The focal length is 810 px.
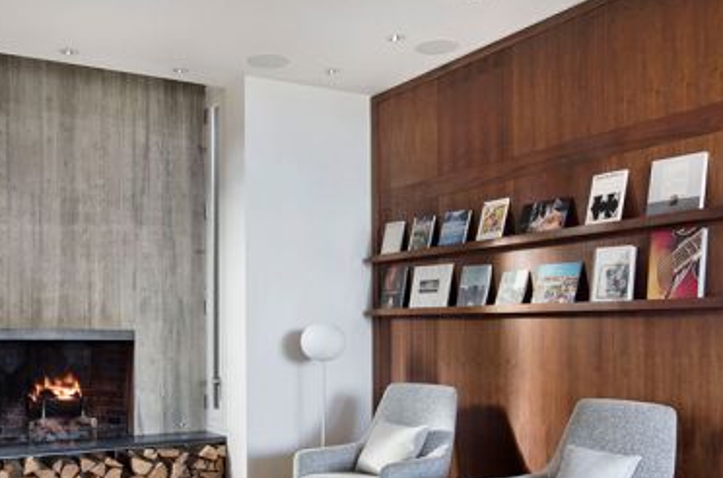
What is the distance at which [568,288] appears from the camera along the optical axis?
4564 mm

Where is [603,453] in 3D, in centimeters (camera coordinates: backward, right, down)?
(-369, 111, 100)

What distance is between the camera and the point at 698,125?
4023 millimetres

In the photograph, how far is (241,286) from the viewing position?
223 inches

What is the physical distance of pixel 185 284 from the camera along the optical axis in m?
6.17

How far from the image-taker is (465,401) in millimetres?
5314

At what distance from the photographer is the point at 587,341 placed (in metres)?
4.48

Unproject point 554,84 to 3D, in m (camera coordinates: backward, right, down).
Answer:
(-4.81, 1.10, -0.87)

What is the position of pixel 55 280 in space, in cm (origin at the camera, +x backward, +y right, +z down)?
(-567, -219, 30)

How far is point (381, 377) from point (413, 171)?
1.55 m

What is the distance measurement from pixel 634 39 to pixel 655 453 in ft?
6.94

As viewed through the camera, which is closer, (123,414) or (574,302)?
(574,302)

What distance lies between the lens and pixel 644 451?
363cm

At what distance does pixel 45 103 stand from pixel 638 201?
4062 millimetres

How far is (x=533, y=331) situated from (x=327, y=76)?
2.35 m

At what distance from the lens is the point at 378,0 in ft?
15.0

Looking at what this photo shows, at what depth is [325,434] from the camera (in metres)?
5.89

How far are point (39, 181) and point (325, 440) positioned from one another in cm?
278

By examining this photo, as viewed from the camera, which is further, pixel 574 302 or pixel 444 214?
pixel 444 214

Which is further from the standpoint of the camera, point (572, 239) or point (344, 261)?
point (344, 261)

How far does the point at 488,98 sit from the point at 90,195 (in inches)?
114
